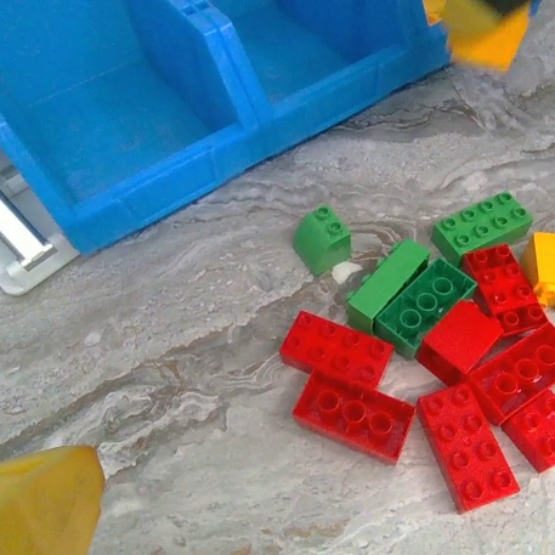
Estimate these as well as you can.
Is the end effector positioned to the right of the red bricks at pixel (355, 413)?
no
Compared to the green bricks at pixel (422, 304), is the small green brick at pixel (324, 236) more to the left or to the right in this photo?
left
Against the red bricks at pixel (355, 413), is the green bricks at pixel (422, 304) down or up in the picture?
up
In the image, is the red bricks at pixel (355, 413) up or down from the small green brick at pixel (324, 236)?
down
